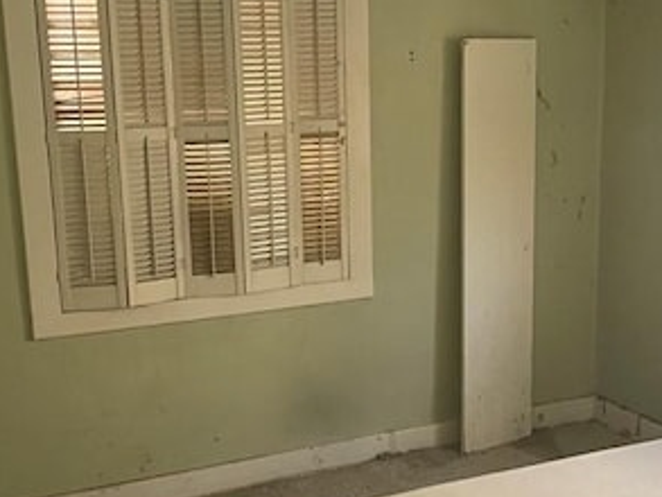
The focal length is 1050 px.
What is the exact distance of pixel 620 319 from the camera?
4.38 meters

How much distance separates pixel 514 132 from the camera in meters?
4.14

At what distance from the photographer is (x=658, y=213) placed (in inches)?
162

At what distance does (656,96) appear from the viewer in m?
4.09

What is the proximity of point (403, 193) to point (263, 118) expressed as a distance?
25.7 inches

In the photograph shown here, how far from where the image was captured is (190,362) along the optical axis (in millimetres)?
3752

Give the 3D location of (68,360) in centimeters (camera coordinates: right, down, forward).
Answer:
(-89, 38, 356)

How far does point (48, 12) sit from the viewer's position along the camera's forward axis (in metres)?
3.35

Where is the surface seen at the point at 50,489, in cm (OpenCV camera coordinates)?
(-97, 84, 360)

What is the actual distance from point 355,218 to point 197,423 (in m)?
0.96

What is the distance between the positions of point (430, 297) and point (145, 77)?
142 centimetres

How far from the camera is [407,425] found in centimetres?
421

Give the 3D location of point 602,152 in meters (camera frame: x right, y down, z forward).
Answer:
(1.13, -0.40, 4.39)

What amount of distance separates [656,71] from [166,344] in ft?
7.01

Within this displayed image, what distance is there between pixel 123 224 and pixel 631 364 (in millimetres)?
2190

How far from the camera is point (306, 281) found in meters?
3.88

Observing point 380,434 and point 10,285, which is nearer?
point 10,285

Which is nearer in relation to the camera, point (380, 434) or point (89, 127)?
point (89, 127)

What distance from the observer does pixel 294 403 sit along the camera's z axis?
3.97m

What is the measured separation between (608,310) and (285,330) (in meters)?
1.46

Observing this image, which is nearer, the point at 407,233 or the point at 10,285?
the point at 10,285
